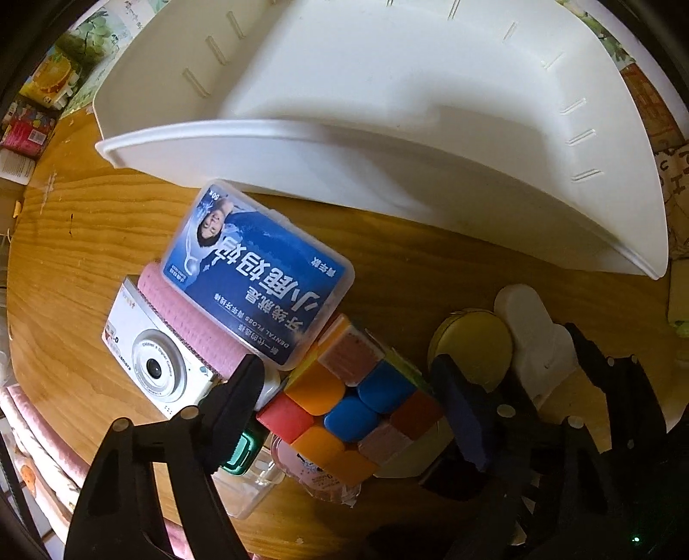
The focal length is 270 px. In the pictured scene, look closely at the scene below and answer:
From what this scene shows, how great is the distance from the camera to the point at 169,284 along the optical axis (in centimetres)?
11.0

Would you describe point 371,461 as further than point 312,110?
No

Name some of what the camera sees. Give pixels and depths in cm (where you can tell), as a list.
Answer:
- blue dental floss box [259, 276]: 10.8 cm
- clear case [246, 486]
- pink roll [184, 318]: 11.7 cm
- multicoloured puzzle cube [353, 409]: 8.8 cm

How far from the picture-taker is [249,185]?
0.120 meters

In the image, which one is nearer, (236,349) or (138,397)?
(236,349)

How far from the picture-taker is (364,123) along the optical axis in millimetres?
139

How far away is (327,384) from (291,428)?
0.95 inches

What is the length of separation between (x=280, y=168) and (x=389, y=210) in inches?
2.29

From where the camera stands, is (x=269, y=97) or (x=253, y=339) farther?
(x=269, y=97)

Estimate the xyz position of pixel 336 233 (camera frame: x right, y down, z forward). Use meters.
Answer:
(-0.005, -0.030, 0.141)

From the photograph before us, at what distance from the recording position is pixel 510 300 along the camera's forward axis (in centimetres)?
12.9

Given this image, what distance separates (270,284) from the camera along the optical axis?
108 mm

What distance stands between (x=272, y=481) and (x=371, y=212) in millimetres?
188

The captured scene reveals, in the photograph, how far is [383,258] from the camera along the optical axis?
0.141 metres

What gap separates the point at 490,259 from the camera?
0.141m

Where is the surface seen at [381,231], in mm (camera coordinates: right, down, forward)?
(20, -31, 141)

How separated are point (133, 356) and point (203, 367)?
53 mm

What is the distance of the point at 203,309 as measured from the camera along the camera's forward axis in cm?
11.0
